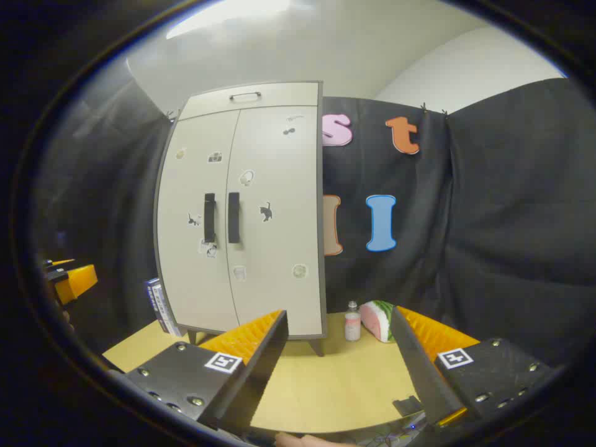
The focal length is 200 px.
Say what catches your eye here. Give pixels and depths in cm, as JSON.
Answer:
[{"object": "small bottle", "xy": [352, 322], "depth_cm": 68.7}]

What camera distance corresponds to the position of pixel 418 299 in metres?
0.983

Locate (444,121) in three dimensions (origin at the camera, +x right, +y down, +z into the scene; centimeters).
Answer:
(88.9, -77.0, 86.9)

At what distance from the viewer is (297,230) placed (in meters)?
0.547

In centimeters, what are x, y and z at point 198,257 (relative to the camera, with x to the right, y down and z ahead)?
(-30.9, 11.4, 55.0)

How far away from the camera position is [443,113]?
871mm

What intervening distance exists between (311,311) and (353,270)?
49.4cm

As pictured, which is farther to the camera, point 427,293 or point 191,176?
point 427,293

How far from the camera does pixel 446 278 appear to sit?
0.897 metres

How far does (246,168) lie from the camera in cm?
55.1

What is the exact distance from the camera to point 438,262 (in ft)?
3.042

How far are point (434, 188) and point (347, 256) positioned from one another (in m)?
0.638

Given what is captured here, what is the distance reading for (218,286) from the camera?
1.807ft

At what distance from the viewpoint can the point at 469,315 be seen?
2.186 ft

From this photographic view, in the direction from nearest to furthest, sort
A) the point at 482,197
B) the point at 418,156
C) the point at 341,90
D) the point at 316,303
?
1. the point at 316,303
2. the point at 482,197
3. the point at 418,156
4. the point at 341,90

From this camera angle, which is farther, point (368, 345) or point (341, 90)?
point (341, 90)

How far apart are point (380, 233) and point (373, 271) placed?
0.236 m

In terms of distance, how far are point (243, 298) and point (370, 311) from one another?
53.6 centimetres
